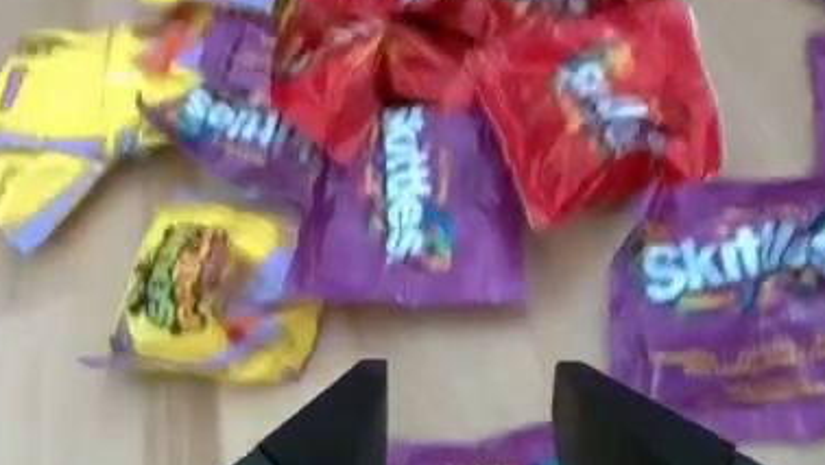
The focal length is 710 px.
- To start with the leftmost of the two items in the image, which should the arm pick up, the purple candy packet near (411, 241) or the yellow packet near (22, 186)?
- The yellow packet
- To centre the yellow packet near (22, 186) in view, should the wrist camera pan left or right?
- Left
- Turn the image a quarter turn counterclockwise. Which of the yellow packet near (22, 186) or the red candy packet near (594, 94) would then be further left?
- The red candy packet
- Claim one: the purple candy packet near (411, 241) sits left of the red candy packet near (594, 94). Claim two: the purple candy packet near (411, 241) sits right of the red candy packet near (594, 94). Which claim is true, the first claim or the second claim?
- The first claim
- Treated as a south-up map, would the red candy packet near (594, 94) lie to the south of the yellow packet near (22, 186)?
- Yes
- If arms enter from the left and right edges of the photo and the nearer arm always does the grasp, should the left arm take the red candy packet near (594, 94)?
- No
